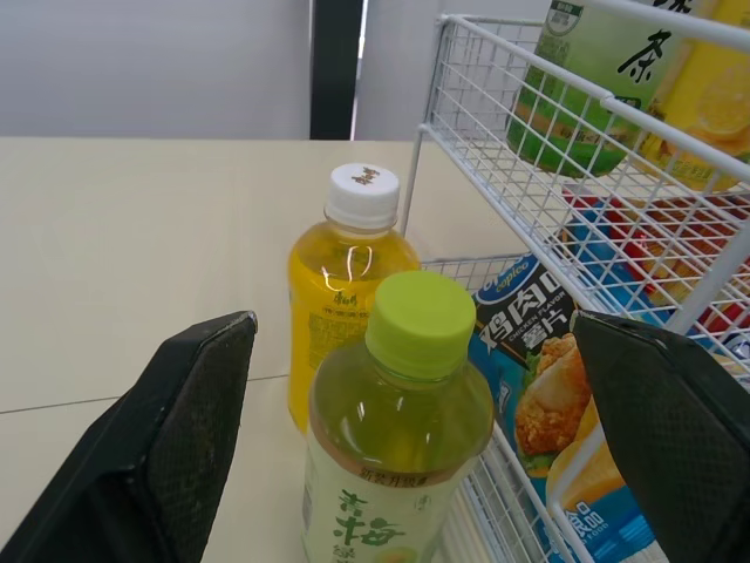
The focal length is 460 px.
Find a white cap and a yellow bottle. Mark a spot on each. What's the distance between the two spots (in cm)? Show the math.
White cap: at (363, 196), depth: about 18.1 cm
Yellow bottle: at (342, 258), depth: about 19.6 cm
Gap in the image plane: about 2.5 cm
Depth gap = 19.6 - 18.1 = 1.5 cm
Total distance = sqrt(gap in the image plane^2 + depth gap^2) = sqrt(2.5^2 + 1.5^2) = 2.9 cm
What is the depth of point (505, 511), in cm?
23.0
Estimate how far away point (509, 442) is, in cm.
24.8
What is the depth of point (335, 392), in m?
0.15
